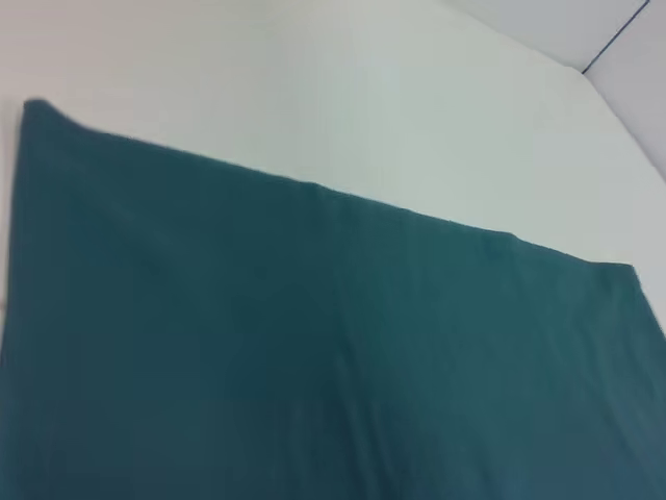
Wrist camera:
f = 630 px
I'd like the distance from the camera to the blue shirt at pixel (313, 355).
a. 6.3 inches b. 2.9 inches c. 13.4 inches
c.
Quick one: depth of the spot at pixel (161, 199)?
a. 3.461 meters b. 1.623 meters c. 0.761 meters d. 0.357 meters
d.
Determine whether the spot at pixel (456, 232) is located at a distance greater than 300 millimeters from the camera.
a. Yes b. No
a.
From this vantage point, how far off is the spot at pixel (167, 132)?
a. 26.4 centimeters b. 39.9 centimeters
b.
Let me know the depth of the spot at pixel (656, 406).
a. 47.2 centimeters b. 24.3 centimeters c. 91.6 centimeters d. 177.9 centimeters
a.
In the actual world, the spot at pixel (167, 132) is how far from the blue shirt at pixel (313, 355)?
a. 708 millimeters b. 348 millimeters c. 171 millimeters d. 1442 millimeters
c.
